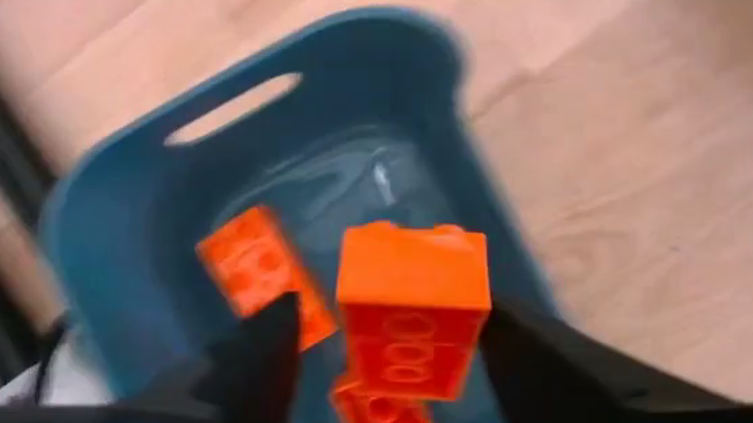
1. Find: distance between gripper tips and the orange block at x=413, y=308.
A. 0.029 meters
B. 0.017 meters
B. 0.017 meters
